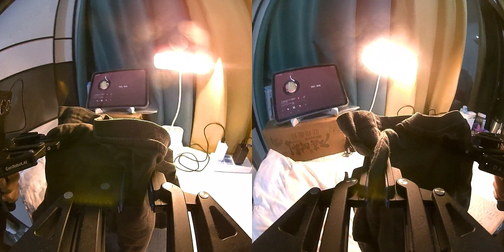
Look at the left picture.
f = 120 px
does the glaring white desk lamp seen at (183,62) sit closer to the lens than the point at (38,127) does Yes
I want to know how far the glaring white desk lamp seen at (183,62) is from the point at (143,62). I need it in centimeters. Measured point to point, the glaring white desk lamp seen at (183,62) and the point at (143,62) are 19.8 centimeters apart.
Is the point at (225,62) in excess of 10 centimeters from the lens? Yes
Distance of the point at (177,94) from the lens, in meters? The camera is separated from the point at (177,94) by 0.367 meters.
